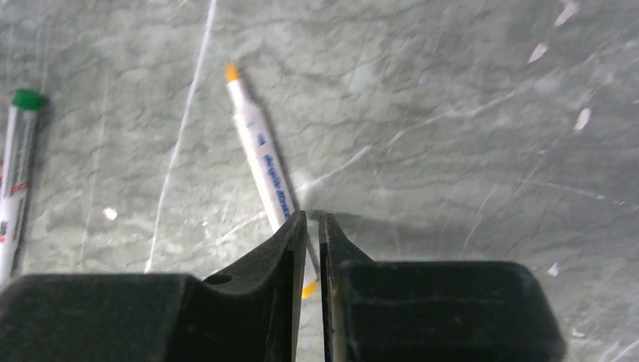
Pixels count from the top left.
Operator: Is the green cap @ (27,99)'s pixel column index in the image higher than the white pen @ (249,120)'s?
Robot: No
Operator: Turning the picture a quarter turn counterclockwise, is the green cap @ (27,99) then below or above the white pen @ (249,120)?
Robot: Below
